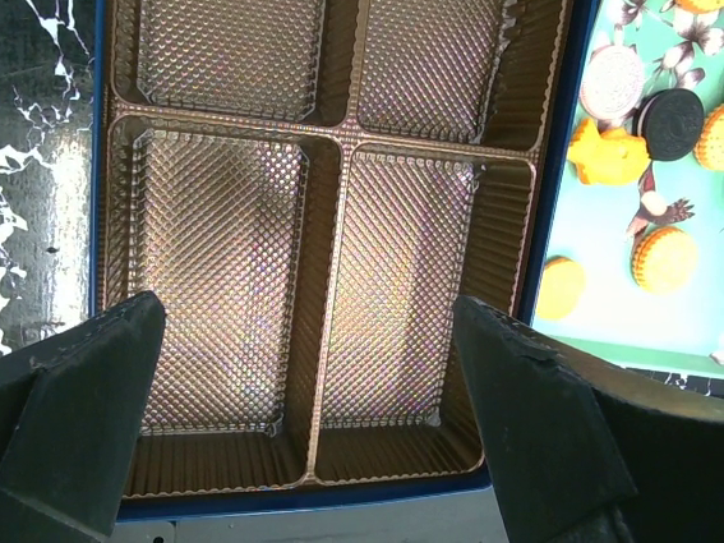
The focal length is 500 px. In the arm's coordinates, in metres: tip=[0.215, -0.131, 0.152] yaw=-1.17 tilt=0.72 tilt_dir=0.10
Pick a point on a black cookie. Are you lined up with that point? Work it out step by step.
Black cookie: pixel (668, 120)
Where the gripper would land if lowered straight down: (254, 235)
Offset right in the image: about 0.263 m
Offset up in the image: about 0.068 m
Image right, in the arm's axes = (cos(yaw), sin(yaw)) = (cos(-1.17), sin(-1.17)) = (0.390, -0.921)
Image up, in the arm's axes = (-sin(yaw), cos(yaw)) = (0.921, 0.390)
Move = offset right * image right + offset up * image up = 0.263 * (0.390, -0.921) + 0.068 * (0.921, 0.390) = (0.165, -0.216) m
Target = tip + move = (0.215, -0.131) + (0.165, -0.216) = (0.380, -0.347) m
Length of the move = sqrt(0.165^2 + (-0.216)^2) = 0.272 m
Lined up (within 0.02 m)? 0.272 >= 0.02, so no
